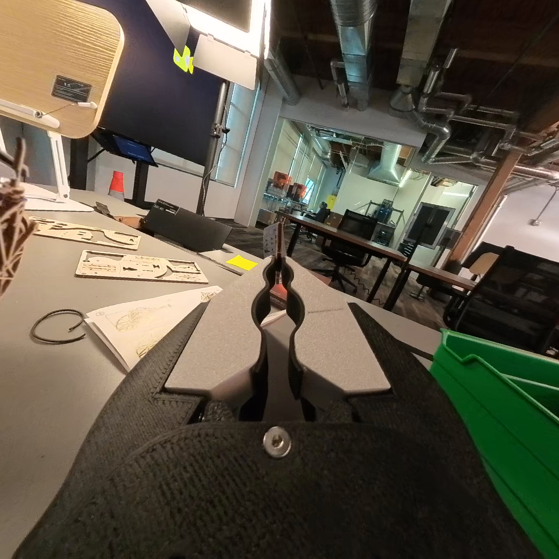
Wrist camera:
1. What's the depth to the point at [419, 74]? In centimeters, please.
302.4cm
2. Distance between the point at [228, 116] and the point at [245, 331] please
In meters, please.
5.360m
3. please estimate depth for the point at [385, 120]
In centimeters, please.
423.4cm
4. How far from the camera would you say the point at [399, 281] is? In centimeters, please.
210.3cm
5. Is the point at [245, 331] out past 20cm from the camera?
No
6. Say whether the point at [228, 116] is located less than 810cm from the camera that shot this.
Yes
